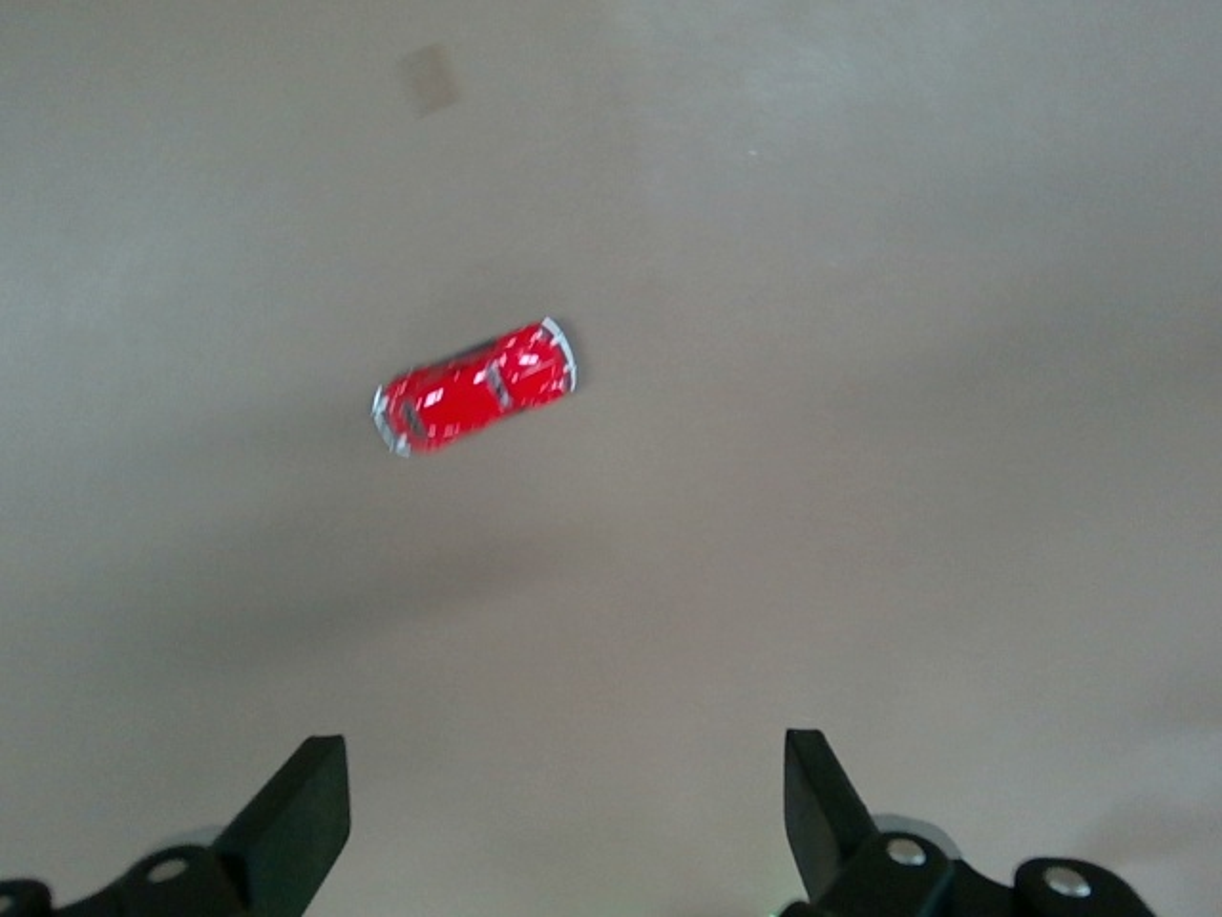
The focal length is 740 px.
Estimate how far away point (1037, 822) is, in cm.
58.2
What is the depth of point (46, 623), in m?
0.46
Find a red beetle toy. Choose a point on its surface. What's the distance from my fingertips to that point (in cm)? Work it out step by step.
Where the fingertips would meet: pixel (570, 746), depth ≈ 16.4 cm
Red beetle toy: pixel (478, 386), depth ≈ 41.6 cm
Forward = object depth - fingertip depth = 41.6 - 16.4 = 25.2 cm
Right of the fingertips ≈ -6.7 cm
Down from the fingertips ≈ -10.7 cm
Straight-line distance = √(forward² + right² + down²) = √(25.2² + (-6.7)² + (-10.7)²) = 28.2 cm
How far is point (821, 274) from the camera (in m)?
0.44
